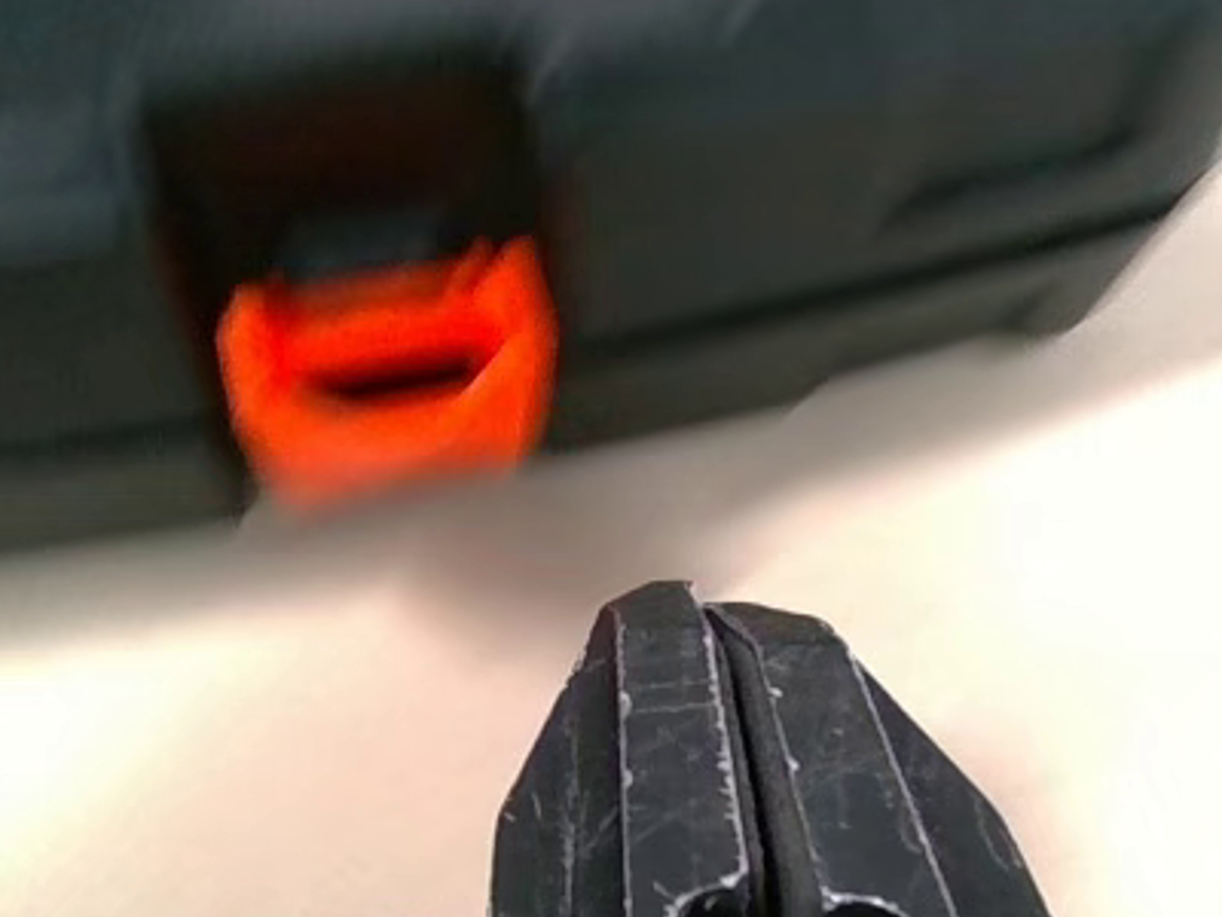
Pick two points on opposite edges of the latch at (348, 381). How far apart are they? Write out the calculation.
Physical size ~ 3.2 cm
Edge pixels: (226, 405), (553, 342)
Size in the image = sqrt((553 - 226)**2 + (405 - 342)**2) = 333 px
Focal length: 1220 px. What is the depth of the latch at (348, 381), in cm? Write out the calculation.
Depth = focal length * physical size / size in the image = 1220 * 3.2 / 333 = 11.7 cm
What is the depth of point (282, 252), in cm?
11.1
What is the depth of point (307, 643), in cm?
14.0
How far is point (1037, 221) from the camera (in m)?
0.131
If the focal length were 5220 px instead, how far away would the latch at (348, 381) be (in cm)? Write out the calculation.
Depth = focal length * physical size / size in the image = 5220 * 3.2 / 333 = 50.2 cm
